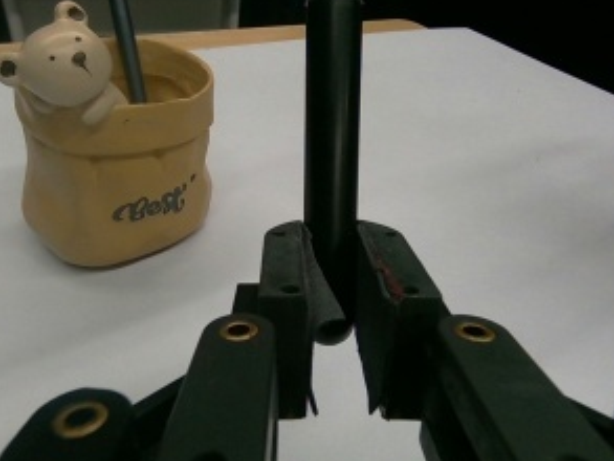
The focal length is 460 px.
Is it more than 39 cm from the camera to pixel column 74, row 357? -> nope
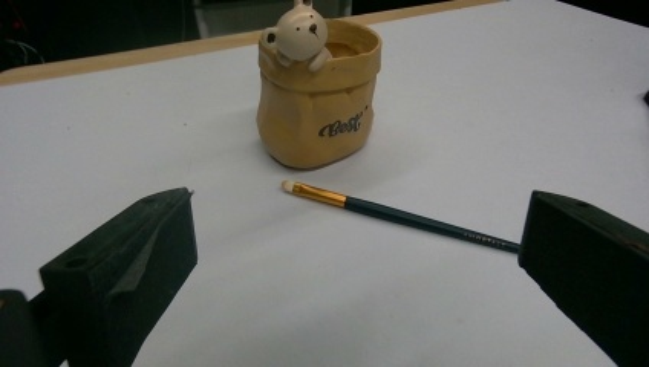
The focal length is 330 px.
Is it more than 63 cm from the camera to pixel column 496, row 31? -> nope
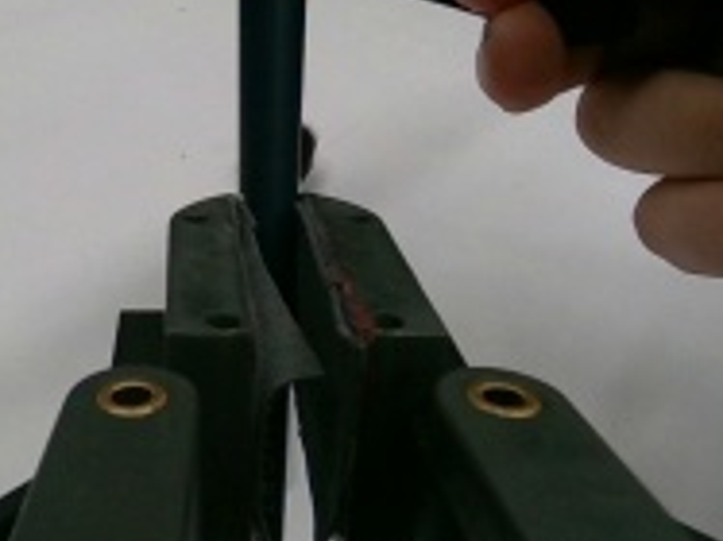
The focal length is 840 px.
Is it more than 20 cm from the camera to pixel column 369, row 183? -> yep
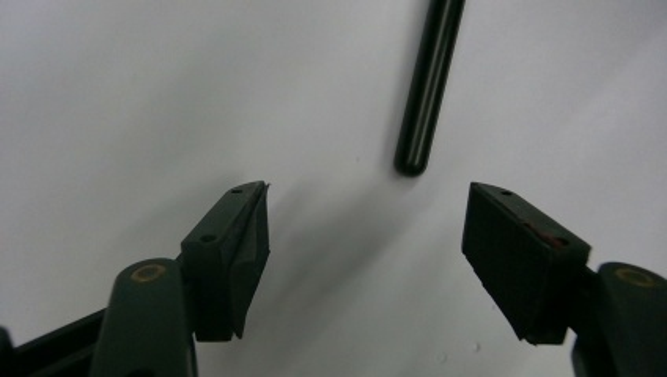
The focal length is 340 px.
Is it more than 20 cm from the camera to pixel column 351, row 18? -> nope
